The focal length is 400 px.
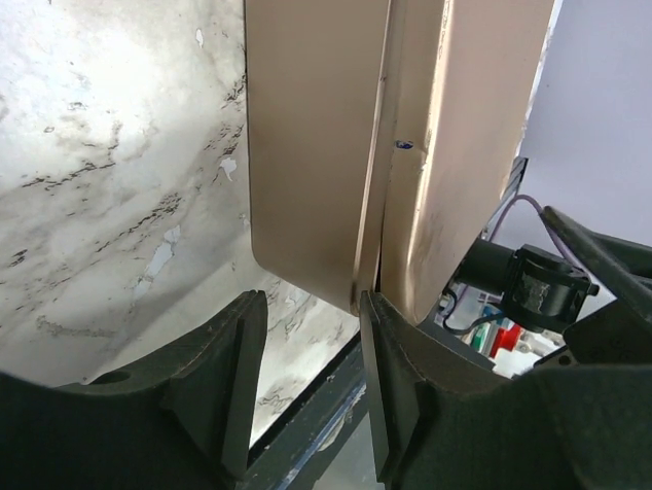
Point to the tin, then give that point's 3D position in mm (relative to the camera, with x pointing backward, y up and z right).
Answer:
(317, 152), at (-137, 31, -3)

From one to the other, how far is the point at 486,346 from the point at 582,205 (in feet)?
3.101

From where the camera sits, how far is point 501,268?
0.477 meters

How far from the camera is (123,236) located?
0.125 metres

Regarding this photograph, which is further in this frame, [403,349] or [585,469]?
[403,349]

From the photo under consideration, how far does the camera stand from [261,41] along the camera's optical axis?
133 mm

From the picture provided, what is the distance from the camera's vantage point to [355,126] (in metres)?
0.124

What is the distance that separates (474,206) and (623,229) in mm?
623

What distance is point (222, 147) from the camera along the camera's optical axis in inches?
5.71

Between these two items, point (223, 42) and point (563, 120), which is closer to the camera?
point (223, 42)

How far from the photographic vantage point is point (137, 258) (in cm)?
13.2

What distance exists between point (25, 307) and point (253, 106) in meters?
0.094

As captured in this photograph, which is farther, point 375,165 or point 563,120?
point 563,120

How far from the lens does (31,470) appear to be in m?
0.041

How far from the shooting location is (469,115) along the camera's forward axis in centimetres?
14.5

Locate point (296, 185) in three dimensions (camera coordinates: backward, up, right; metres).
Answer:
(-0.148, 0.022, -0.011)

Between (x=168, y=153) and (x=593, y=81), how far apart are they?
26.58 inches

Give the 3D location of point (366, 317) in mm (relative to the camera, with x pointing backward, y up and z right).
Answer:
(-129, -23, 13)
